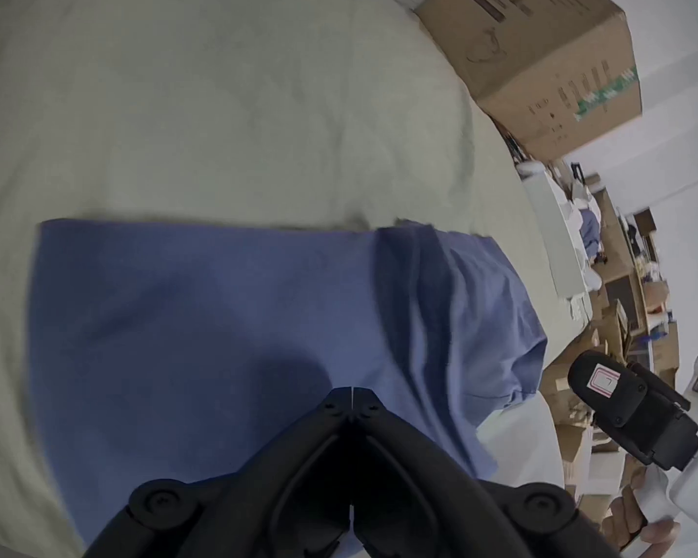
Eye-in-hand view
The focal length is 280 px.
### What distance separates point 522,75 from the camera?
44.9 cm

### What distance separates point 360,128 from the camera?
23.6 cm

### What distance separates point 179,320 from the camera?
11.1 cm

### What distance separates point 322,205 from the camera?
18.6 cm

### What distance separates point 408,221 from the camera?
23.3 cm

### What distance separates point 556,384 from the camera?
86.7 cm

